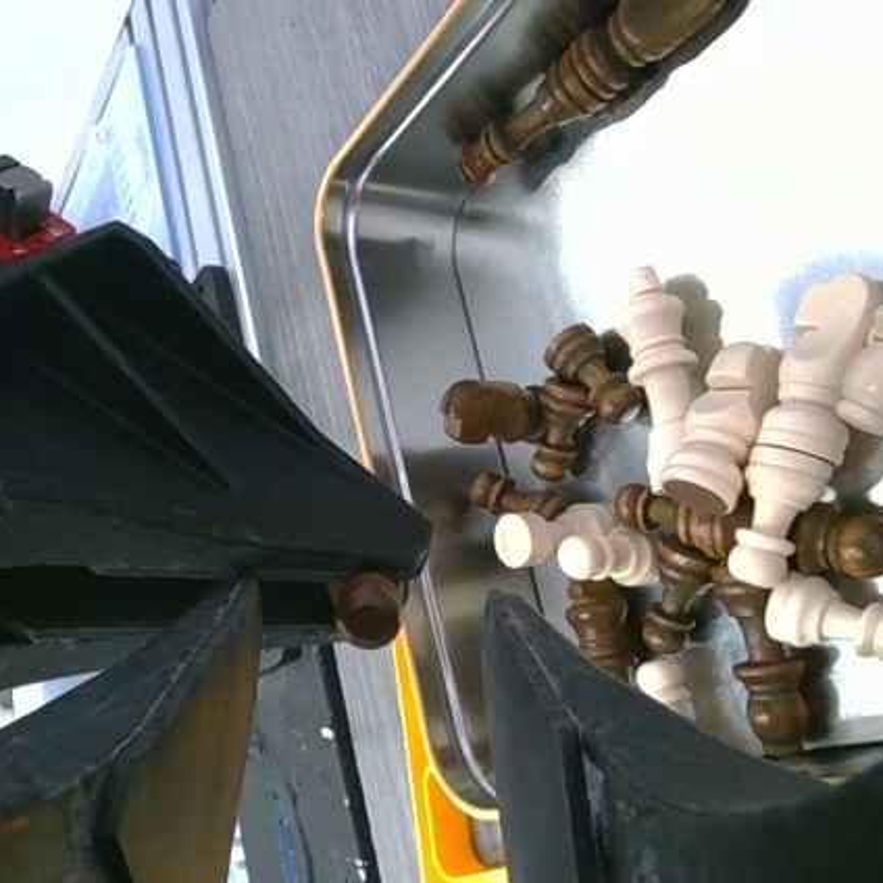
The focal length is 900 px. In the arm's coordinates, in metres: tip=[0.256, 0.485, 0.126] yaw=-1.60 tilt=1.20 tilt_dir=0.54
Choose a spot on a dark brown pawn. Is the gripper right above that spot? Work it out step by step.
Dark brown pawn: at (682, 567)
Spot straight below the gripper: (365, 604)
Gap right in the picture ≈ -0.005 m (measured in the arm's xy plane; from this camera angle, the point appears right of the landing spot)
Gap up in the picture ≈ 0.003 m
Picture right, in the arm's axes = (cos(yaw), sin(yaw)) = (cos(-1.60), sin(-1.60)) = (-0.029, -1.000)
Picture up, in the arm's axes = (-sin(yaw), cos(yaw)) = (1.000, -0.029)
Move = gap right × picture right + gap up × picture up = -0.005 × (-0.029, -1.000) + 0.003 × (1.000, -0.029) = (0.003, 0.005) m
New position = tip + move = (0.256, 0.485) + (0.003, 0.005) = (0.259, 0.490) m
Distance to move = √(0.003² + 0.005²) = 0.006 m
Lined up (within 0.02 m)? 0.006 < 0.02, so yes
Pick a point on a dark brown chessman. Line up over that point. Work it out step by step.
Dark brown chessman: at (767, 671)
Spot straight below the gripper: (365, 604)
Gap right in the picture ≈ 0.016 m
Gap up in the picture ≈ -0.018 m
Picture right, in the arm's axes = (cos(yaw), sin(yaw)) = (cos(-1.60), sin(-1.60)) = (-0.029, -1.000)
Picture up, in the arm's axes = (-sin(yaw), cos(yaw)) = (1.000, -0.029)
Move = gap right × picture right + gap up × picture up = 0.016 × (-0.029, -1.000) + (-0.018) × (1.000, -0.029) = (-0.018, -0.015) m
New position = tip + move = (0.256, 0.485) + (-0.018, -0.015) = (0.238, 0.470) m
Distance to move = √((-0.018)² + (-0.015)²) = 0.023 m
Lined up before moving (within 0.02 m)? 0.023 ≥ 0.02, so no
